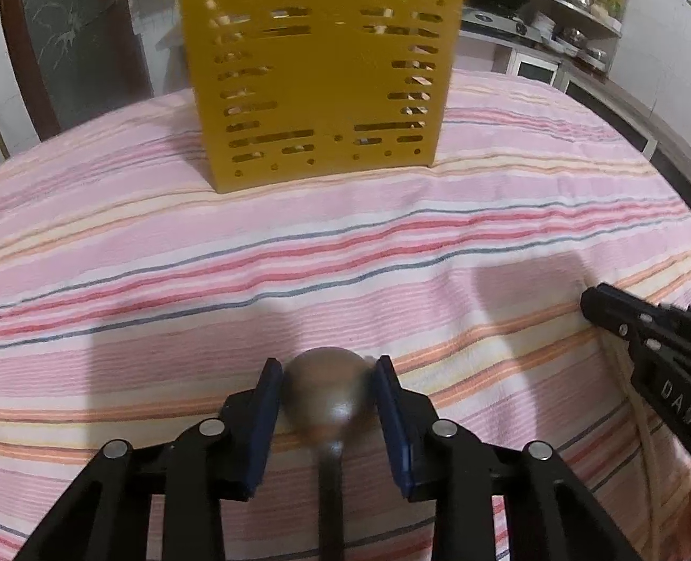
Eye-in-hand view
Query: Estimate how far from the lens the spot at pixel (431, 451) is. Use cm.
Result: Looks like 7.1cm.
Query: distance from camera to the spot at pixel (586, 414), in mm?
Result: I'd estimate 112mm.
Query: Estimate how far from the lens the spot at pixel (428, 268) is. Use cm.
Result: The spot at pixel (428, 268) sits about 15.5cm away.
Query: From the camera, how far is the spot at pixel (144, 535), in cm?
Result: Around 4.6cm.
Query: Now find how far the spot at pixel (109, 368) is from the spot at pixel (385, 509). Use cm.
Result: Looks like 12.8cm.
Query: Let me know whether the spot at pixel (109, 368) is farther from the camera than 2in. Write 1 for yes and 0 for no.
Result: 1
